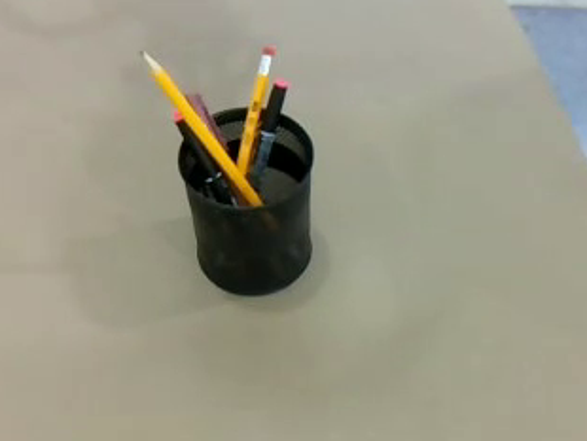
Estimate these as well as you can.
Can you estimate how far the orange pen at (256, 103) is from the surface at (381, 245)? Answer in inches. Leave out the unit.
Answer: 5.8
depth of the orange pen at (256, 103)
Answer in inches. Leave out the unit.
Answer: 16.3
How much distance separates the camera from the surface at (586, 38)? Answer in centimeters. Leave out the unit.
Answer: 217.1
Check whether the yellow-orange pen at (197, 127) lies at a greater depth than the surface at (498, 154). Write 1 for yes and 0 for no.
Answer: 0
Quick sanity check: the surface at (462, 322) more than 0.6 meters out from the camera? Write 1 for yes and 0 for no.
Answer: 0
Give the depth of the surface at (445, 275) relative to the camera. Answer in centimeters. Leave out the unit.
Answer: 48.0
